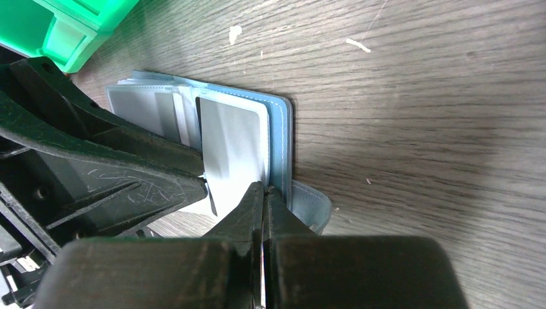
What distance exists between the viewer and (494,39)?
0.070 meters

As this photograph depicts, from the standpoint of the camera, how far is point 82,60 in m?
0.223

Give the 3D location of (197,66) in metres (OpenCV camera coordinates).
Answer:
(-0.043, -0.054, 0.164)

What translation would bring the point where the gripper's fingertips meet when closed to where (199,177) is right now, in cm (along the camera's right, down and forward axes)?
(-3.7, -0.7, 1.0)

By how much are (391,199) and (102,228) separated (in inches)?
5.98

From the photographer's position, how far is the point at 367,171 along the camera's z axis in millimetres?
109

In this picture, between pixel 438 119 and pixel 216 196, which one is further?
pixel 216 196

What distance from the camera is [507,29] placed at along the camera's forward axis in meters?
0.068

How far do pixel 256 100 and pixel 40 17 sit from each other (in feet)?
0.733

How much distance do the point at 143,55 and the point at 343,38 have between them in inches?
6.51

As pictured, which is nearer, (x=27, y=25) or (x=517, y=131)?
(x=517, y=131)

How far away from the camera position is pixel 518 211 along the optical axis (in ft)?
0.260

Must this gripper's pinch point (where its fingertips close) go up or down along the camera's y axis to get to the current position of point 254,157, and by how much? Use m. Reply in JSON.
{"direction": "up", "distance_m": 0.018}

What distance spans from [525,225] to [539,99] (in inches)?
1.43

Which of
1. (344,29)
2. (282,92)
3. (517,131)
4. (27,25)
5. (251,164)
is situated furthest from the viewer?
(27,25)

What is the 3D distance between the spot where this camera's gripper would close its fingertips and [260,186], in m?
0.011

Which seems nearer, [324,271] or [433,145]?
[324,271]

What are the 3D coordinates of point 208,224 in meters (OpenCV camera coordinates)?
(-0.049, 0.054, 0.227)

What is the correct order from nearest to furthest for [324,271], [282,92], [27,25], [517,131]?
[324,271]
[517,131]
[282,92]
[27,25]

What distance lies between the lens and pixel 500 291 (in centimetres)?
9.0

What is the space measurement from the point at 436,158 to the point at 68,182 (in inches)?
6.56

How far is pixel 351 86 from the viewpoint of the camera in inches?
4.01

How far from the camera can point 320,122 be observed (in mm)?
117

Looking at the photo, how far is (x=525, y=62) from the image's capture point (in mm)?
68

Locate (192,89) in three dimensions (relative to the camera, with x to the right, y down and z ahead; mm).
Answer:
(-46, -41, 166)

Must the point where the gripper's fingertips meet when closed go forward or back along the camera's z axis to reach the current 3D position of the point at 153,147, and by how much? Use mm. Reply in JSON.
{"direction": "forward", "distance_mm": 26}
